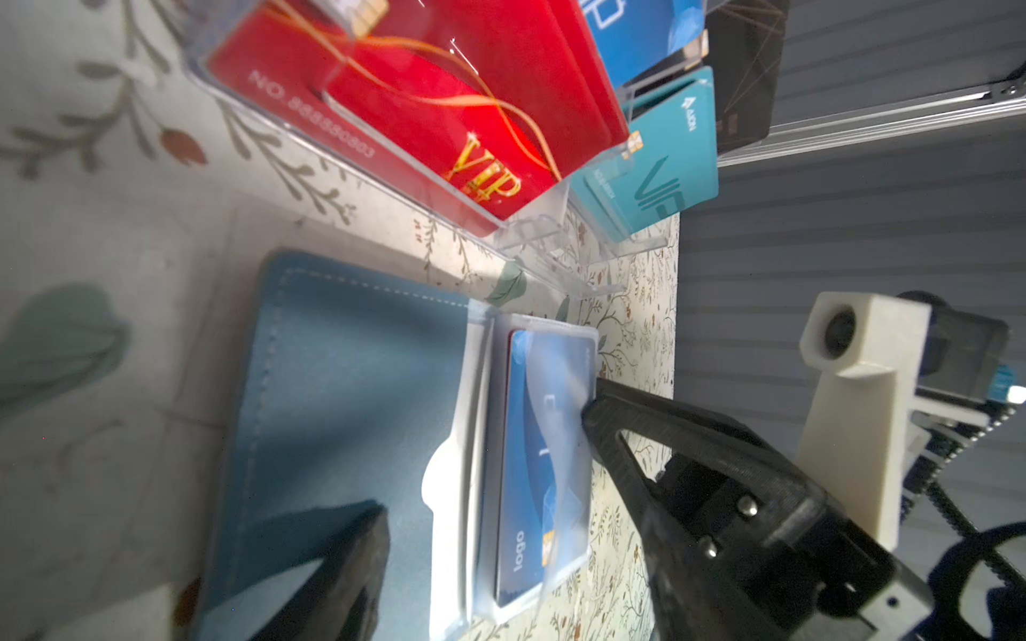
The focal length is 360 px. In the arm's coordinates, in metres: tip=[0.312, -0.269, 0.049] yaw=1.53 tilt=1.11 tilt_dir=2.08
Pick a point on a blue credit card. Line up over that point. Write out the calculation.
Blue credit card: pixel (561, 354)
Where the gripper would land: (435, 505)
Offset right in the picture: about 0.051 m
Offset up in the picture: about 0.039 m
Picture right, in the arm's axes = (cos(yaw), sin(yaw)) = (cos(1.53), sin(1.53)) = (0.041, 0.999)
Picture up, in the arm's axes = (-sin(yaw), cos(yaw)) = (-0.999, 0.041)
Move = offset right * picture right + offset up * picture up = 0.051 * (0.041, 0.999) + 0.039 * (-0.999, 0.041) = (-0.037, 0.053) m
Goal = tip + move = (0.312, -0.269) + (-0.037, 0.053) = (0.275, -0.216) m
Distance to move = sqrt((-0.037)^2 + 0.053^2) = 0.065 m
Lined up before the move (within 0.02 m)? 0.065 >= 0.02, so no
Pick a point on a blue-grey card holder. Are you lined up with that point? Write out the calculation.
Blue-grey card holder: pixel (354, 366)
Where the gripper would land: (435, 505)
Offset right in the picture: about -0.029 m
Offset up in the picture: about 0.041 m
Picture right, in the arm's axes = (cos(yaw), sin(yaw)) = (cos(1.53), sin(1.53)) = (0.041, 0.999)
Picture up, in the arm's axes = (-sin(yaw), cos(yaw)) = (-0.999, 0.041)
Move = offset right * picture right + offset up * picture up = -0.029 * (0.041, 0.999) + 0.041 * (-0.999, 0.041) = (-0.042, -0.027) m
Goal = tip + move = (0.312, -0.269) + (-0.042, -0.027) = (0.270, -0.296) m
Distance to move = sqrt((-0.042)^2 + (-0.027)^2) = 0.050 m
Lined up (within 0.02 m)? 0.050 >= 0.02, so no
